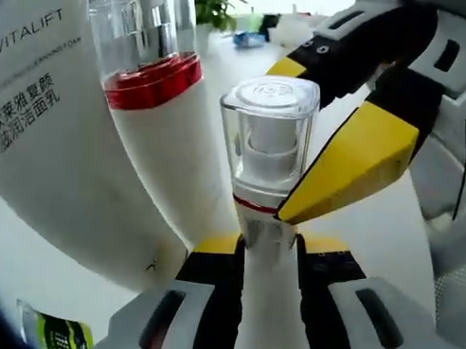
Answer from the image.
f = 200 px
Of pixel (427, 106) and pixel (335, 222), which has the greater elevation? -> pixel (427, 106)
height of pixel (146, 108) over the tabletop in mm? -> 121 millimetres
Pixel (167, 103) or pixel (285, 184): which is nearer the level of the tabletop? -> pixel (285, 184)
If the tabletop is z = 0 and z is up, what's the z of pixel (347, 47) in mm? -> 134 millimetres
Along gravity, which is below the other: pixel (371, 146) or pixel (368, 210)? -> pixel (368, 210)
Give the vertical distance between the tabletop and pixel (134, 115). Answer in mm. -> 119 millimetres
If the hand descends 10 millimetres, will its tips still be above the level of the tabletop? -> yes
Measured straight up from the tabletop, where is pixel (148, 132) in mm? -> 112 millimetres
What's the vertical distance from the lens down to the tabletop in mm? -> 146 millimetres
